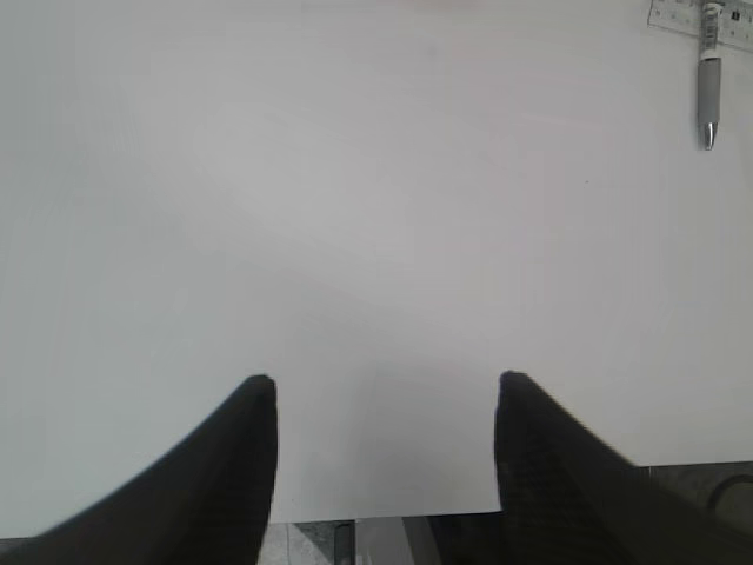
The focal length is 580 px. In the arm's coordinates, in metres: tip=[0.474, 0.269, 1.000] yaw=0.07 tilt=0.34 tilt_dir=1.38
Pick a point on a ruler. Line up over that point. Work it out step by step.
Ruler: pixel (735, 34)
Where the gripper would land: (347, 300)
Offset right in the picture ≈ 0.241 m
Offset up in the picture ≈ 0.166 m
Picture right, in the arm's axes = (cos(yaw), sin(yaw)) = (cos(0.07), sin(0.07)) = (0.998, 0.070)
Picture up, in the arm's axes = (-sin(yaw), cos(yaw)) = (-0.070, 0.998)
Move = offset right × picture right + offset up × picture up = 0.241 × (0.998, 0.070) + 0.166 × (-0.070, 0.998) = (0.229, 0.183) m
New position = tip + move = (0.474, 0.269) + (0.229, 0.183) = (0.703, 0.452) m
Distance to move = √(0.229² + 0.183²) = 0.293 m
Lined up already (within 0.02 m)? 0.293 ≥ 0.02, so no
